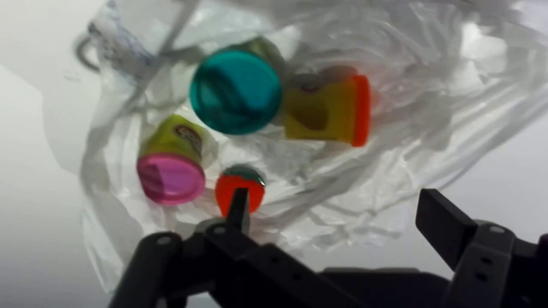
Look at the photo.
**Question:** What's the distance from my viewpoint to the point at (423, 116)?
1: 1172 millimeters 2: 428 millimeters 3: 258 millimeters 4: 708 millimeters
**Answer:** 3

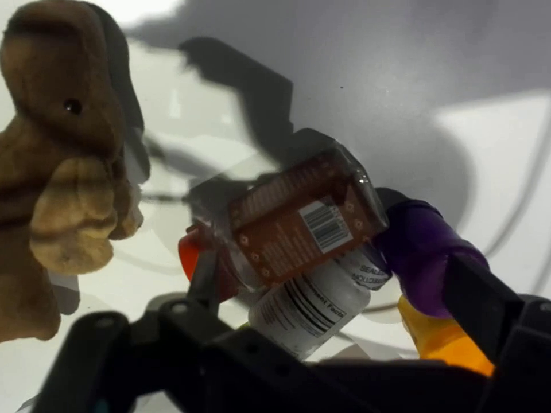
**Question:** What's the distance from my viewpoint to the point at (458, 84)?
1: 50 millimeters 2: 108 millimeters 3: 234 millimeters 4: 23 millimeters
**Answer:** 3

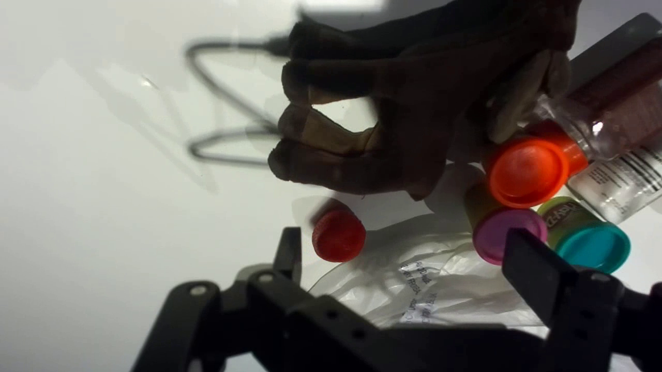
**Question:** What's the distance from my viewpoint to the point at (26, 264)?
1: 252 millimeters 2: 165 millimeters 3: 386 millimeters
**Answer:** 3

